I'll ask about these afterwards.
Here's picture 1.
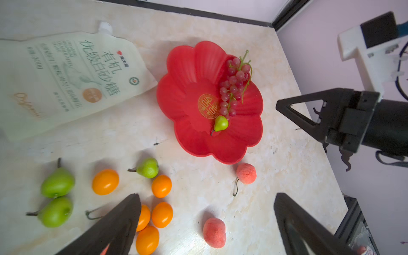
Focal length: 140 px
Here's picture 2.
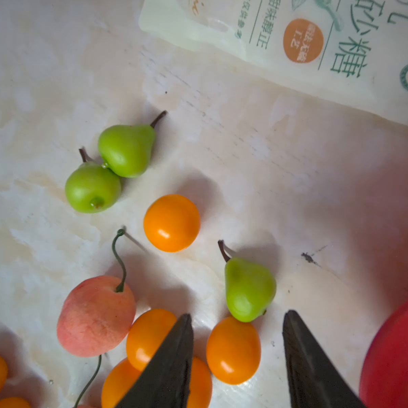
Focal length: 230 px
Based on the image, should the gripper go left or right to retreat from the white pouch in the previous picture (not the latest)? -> right
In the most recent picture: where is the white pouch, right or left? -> right
